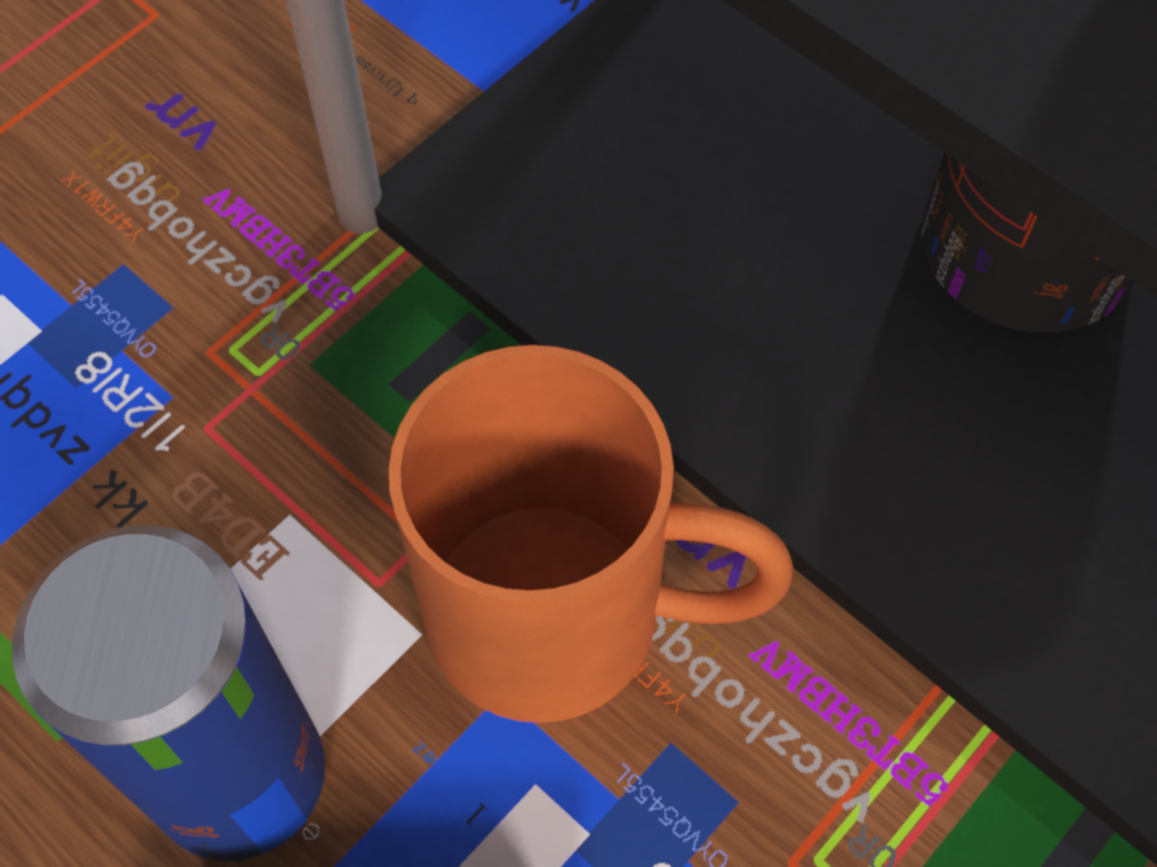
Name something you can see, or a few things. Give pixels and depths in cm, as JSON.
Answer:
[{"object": "can", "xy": [171, 690], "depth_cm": 34.5}]

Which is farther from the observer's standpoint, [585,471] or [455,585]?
[585,471]

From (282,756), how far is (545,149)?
9.89 inches

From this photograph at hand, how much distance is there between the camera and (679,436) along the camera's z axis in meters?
0.510

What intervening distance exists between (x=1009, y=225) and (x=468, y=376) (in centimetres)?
18.1

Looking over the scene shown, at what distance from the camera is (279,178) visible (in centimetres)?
57.2

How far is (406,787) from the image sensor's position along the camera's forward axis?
0.469m

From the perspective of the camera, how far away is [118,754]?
0.351m

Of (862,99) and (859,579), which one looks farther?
(862,99)

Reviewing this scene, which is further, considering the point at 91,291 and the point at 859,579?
the point at 91,291

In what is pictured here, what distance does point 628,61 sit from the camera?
582 mm

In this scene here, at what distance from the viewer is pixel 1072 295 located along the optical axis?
1.641ft

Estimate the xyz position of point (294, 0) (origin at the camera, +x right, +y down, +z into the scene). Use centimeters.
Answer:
(-8.3, -12.7, 45.5)

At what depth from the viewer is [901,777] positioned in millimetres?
471

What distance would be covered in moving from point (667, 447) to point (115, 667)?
14.8 centimetres

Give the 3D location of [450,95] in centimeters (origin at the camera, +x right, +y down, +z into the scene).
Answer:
(-4.9, -12.9, 58.9)

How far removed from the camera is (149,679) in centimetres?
34.6

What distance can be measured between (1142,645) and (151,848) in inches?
12.07
